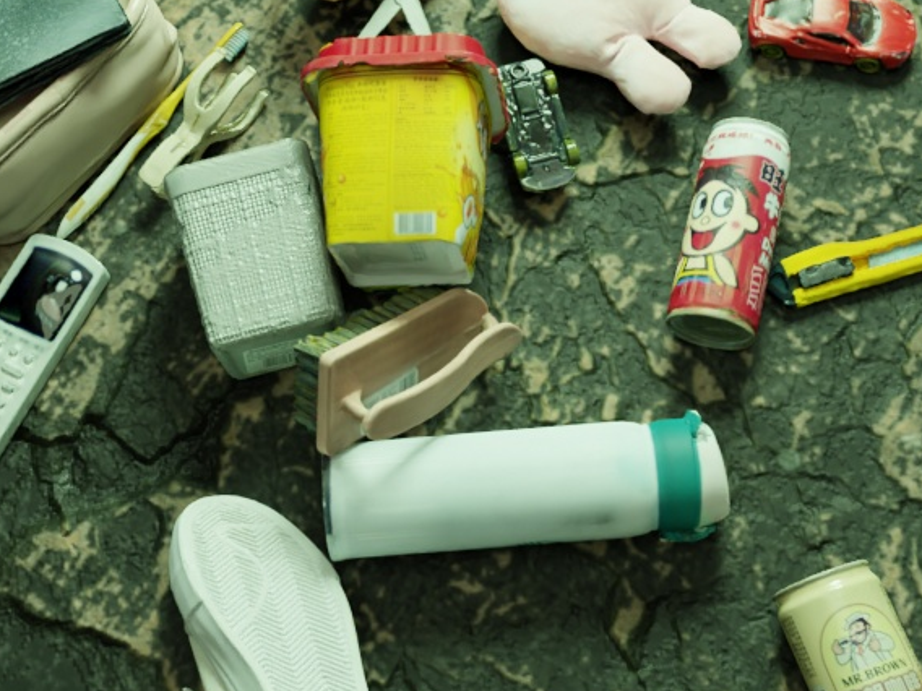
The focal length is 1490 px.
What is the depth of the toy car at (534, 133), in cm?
94.6
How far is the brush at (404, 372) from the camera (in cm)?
85.5
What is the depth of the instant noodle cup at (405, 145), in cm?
87.0
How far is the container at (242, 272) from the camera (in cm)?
89.7
